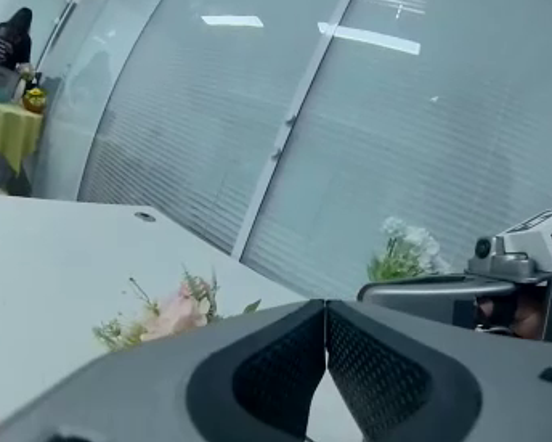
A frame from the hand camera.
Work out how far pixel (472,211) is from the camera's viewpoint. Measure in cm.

About 46.2 cm

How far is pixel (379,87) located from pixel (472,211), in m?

About 0.407 m

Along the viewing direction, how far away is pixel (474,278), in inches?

About 6.1 in

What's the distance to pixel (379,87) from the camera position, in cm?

About 54.4 cm

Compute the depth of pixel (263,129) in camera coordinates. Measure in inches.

About 27.3 in

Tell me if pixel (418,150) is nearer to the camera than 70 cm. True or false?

True

